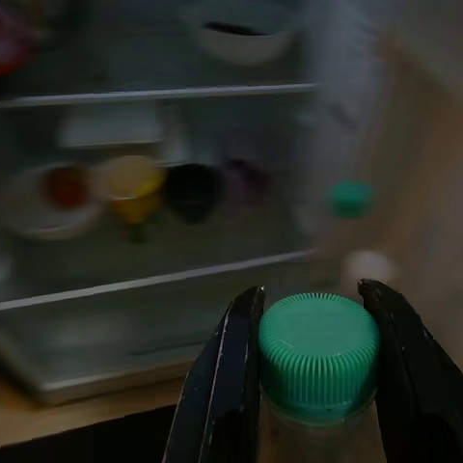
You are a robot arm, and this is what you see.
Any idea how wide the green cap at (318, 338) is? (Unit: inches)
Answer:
1.0
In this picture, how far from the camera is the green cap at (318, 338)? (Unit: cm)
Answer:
8.3
